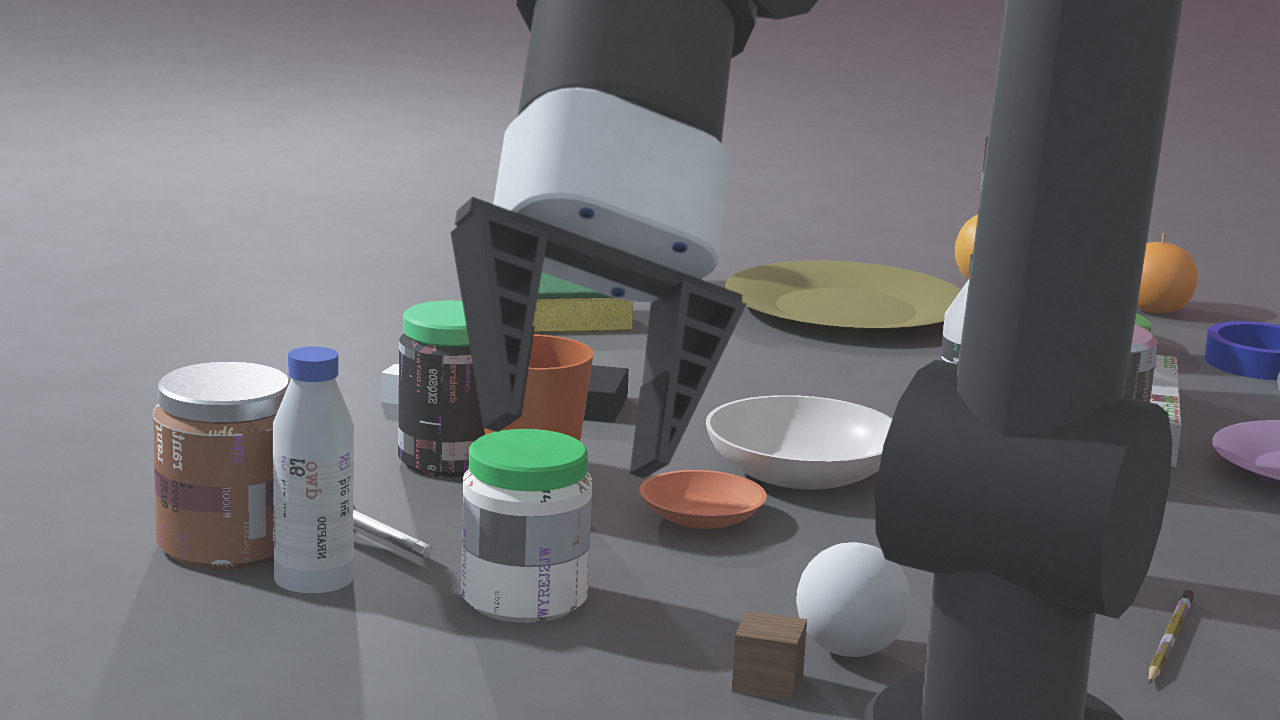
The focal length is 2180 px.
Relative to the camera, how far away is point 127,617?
129.2 cm

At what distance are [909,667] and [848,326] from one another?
638 mm

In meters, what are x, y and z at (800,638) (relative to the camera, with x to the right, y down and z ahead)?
(0.090, 0.156, 1.227)

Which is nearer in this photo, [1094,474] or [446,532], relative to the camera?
[1094,474]

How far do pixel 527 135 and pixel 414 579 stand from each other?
27.63 inches

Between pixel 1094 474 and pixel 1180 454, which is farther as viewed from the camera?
pixel 1180 454

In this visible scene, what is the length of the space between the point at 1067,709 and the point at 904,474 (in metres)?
0.15

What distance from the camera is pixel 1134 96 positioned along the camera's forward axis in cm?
101.7

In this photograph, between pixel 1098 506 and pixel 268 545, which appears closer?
pixel 1098 506

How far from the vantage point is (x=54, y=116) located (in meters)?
2.65

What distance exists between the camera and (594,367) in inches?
67.44

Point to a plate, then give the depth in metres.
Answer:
(845,295), 2.021 metres

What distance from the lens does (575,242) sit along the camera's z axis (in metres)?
0.70

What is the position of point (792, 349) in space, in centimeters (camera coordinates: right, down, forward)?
(13.0, -0.9, 186.5)

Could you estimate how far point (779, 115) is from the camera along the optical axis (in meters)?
2.86

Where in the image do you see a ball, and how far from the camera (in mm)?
[853, 599], 1247 mm

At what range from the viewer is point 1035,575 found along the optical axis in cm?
105.1

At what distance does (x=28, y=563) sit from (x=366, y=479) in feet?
0.84

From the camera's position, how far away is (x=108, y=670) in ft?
4.02
